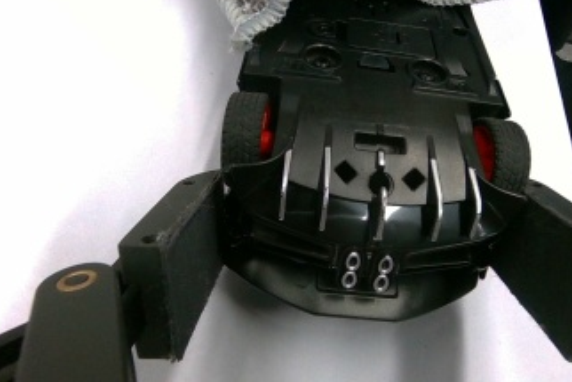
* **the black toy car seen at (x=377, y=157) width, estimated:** 6.3 cm
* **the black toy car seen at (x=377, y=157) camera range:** 7.5 cm
